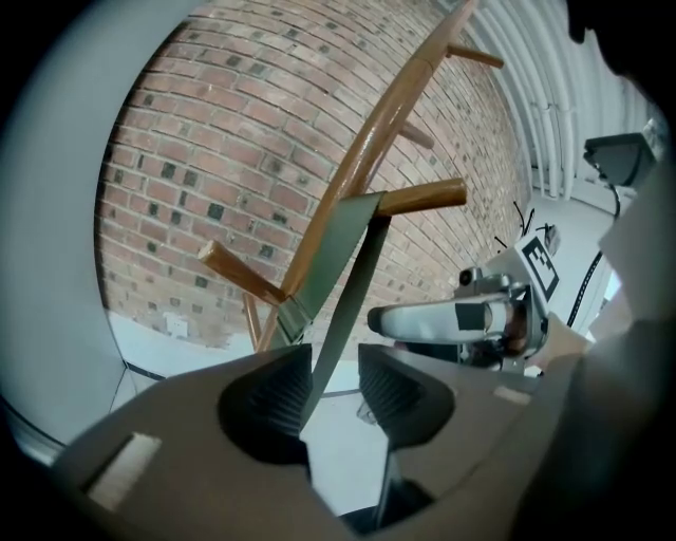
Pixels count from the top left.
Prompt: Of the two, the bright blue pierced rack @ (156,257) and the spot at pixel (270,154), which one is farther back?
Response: Not in the image

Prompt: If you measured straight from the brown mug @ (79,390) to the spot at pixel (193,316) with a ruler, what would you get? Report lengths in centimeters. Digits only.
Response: Not in view

